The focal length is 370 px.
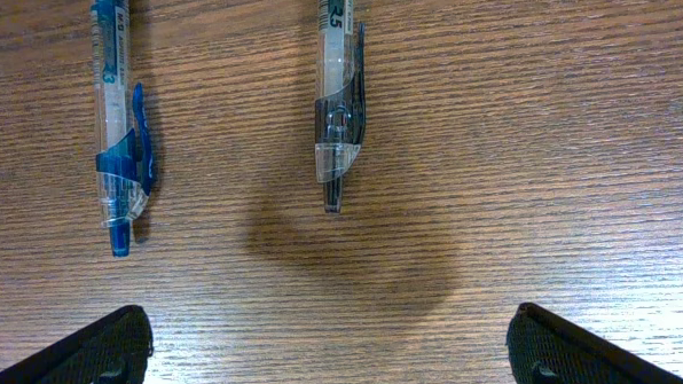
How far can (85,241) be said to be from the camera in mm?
127

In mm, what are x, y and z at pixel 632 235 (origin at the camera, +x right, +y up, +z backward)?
(85, -13, -108)

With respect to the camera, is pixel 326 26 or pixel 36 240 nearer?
pixel 326 26

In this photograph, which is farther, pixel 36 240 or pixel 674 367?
pixel 36 240

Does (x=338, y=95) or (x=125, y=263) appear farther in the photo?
(x=125, y=263)

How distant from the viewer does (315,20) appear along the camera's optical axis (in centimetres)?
11.4

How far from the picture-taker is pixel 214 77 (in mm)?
119

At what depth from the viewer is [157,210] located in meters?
0.124

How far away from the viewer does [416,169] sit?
4.47 inches

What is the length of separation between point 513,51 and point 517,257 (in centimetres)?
6.1

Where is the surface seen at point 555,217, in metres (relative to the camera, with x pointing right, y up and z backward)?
(0.063, -0.007, -0.110)

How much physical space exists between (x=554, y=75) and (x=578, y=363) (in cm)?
7.8

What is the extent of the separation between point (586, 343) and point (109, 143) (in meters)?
0.133

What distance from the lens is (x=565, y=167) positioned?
0.109 metres

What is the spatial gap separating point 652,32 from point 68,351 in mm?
161

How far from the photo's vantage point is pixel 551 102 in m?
0.108

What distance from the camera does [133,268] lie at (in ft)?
0.413

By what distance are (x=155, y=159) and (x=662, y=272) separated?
0.523 ft

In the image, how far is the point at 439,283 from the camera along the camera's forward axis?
0.115m

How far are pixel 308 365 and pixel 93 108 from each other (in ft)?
0.368

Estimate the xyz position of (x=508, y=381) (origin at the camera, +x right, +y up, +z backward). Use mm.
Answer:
(51, -58, -114)
